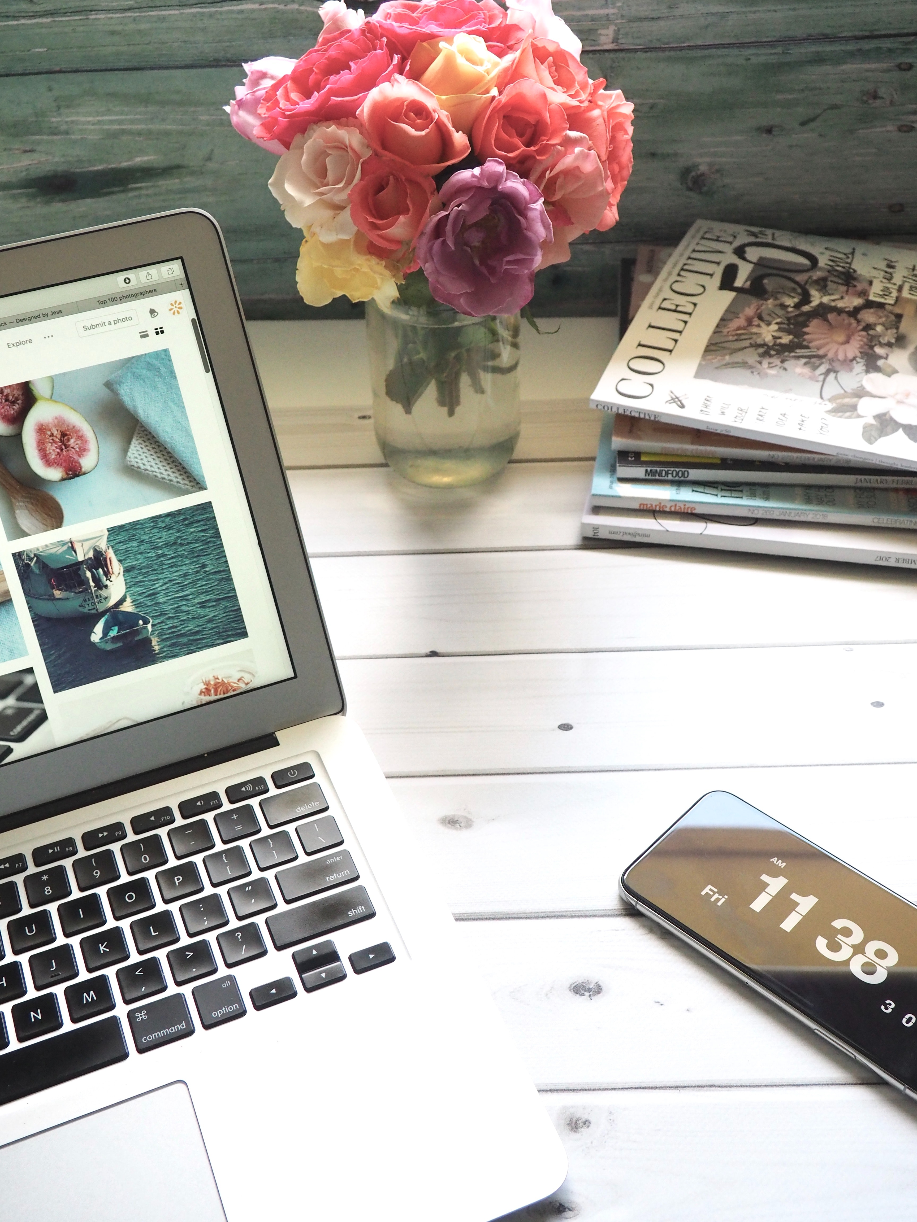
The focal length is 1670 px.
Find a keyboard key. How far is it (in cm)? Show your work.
Position in the image: (319, 917)
Opposite edges: (270, 934), (371, 901)
Apparent size = sqrt((371 - 270)^2 + (934 - 901)^2) = 106 px
Physical size ≈ 4.4 cm
Depth = focal length * physical size / apparent size = 1670 * 4.4 / 106 = 69.3 cm
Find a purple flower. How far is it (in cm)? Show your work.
Position in the image: (484, 241)
Opposite edges: (468, 313), (503, 163)
Apparent size = sqrt((503 - 468)^2 + (313 - 163)^2) = 154 px
Physical size ≈ 7.5 cm
Depth = focal length * physical size / apparent size = 1670 * 7.5 / 154 = 81.3 cm
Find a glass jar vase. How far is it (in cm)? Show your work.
Position in the image: (444, 392)
Opposite edges: (422, 307), (468, 483)
Apparent size = sqrt((468 - 422)^2 + (483 - 307)^2) = 182 px
Physical size ≈ 10.4 cm
Depth = focal length * physical size / apparent size = 1670 * 10.4 / 182 = 95.4 cm
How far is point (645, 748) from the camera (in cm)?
81.0
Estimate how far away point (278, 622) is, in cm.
77.1
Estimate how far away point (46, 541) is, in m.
0.729
